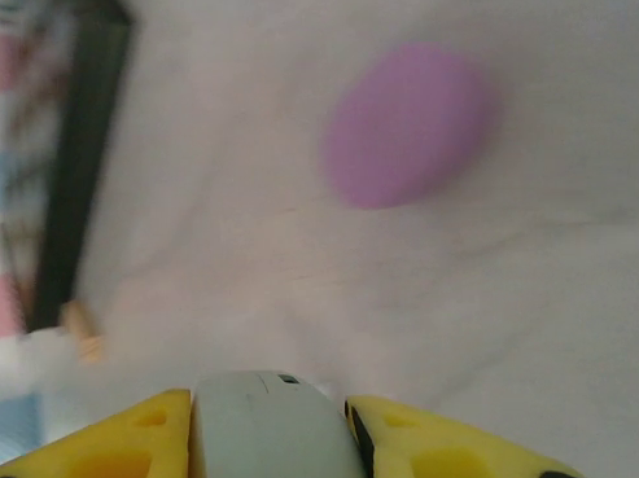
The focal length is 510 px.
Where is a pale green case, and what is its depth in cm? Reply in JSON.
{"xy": [272, 461], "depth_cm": 6.7}
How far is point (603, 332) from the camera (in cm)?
13.4
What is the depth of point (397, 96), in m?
0.15
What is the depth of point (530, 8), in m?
0.14
